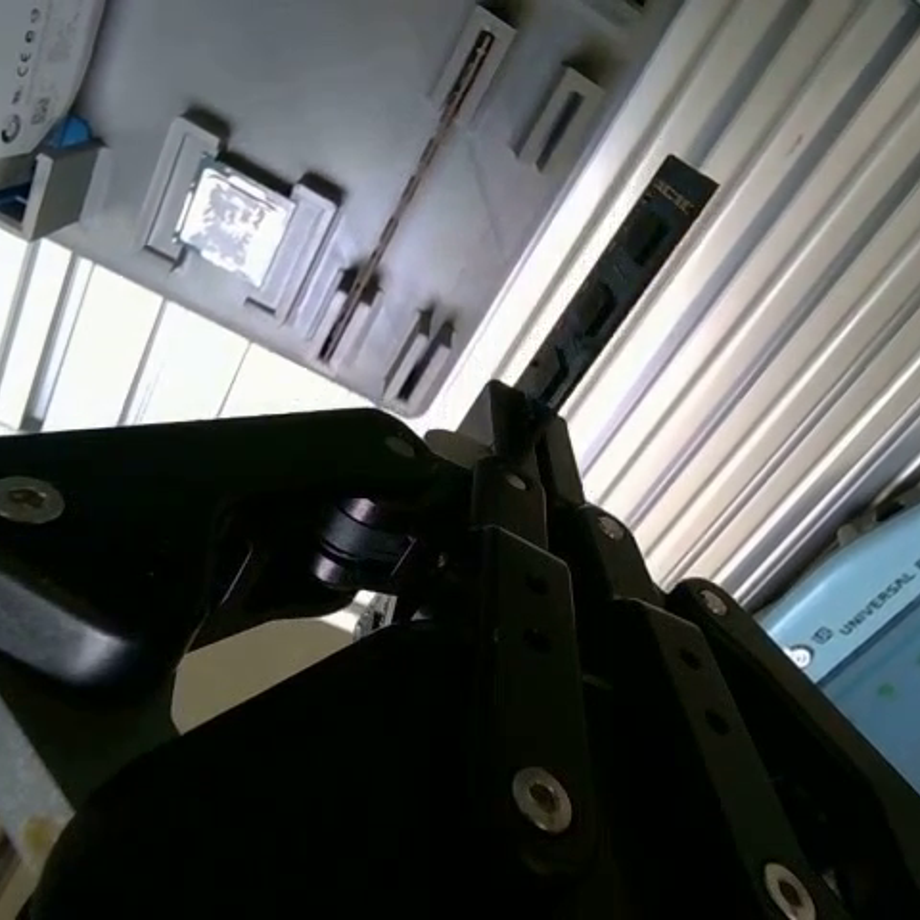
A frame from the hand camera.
camera depth of the ram: 14 centimetres
camera range to the plate: 28 centimetres
the ram length estimate: 5 centimetres
